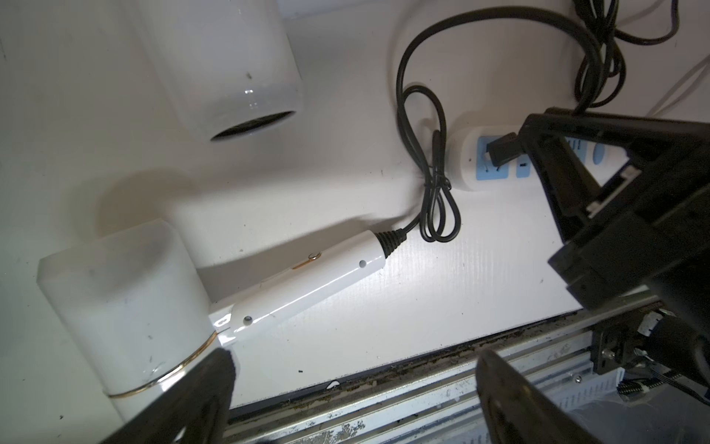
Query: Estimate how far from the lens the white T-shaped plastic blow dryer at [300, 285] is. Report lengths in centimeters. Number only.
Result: 18.1
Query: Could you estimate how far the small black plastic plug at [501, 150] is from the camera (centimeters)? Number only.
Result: 20.1
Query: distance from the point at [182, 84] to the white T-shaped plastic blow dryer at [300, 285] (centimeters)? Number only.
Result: 13.0
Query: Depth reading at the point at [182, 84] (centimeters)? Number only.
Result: 12.2
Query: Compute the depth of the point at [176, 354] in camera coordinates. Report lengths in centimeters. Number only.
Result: 14.4
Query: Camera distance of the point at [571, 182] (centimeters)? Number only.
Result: 14.7
